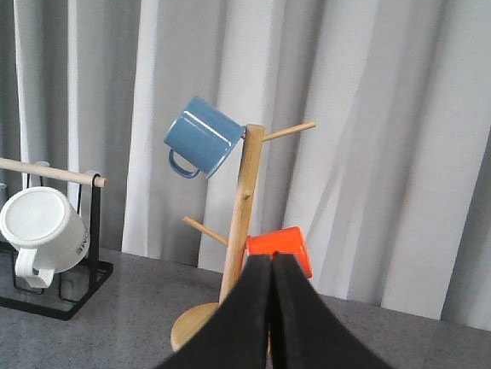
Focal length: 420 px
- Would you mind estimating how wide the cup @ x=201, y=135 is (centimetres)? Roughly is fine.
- Roughly 7 cm.
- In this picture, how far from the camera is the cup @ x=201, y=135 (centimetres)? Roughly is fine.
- Roughly 44 cm.
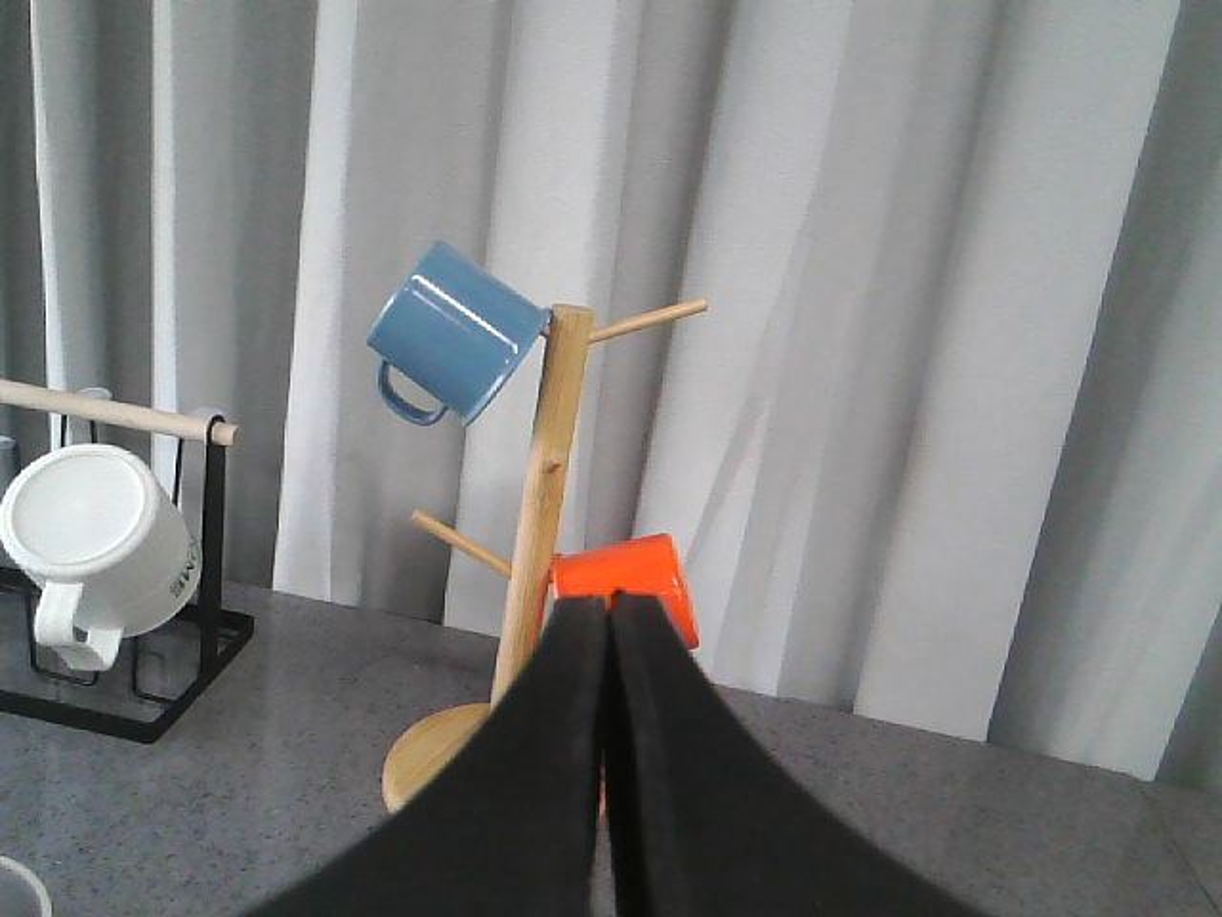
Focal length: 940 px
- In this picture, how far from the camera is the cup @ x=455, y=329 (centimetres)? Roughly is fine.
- Roughly 44 cm.
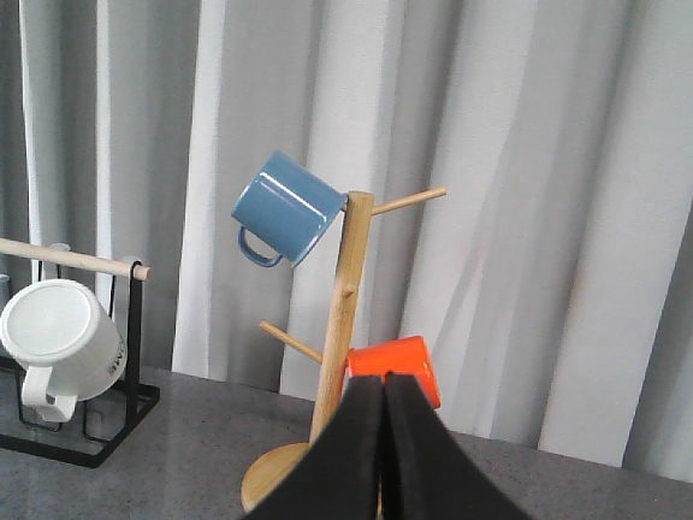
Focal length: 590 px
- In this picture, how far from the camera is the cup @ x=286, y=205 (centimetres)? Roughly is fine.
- Roughly 44 cm.
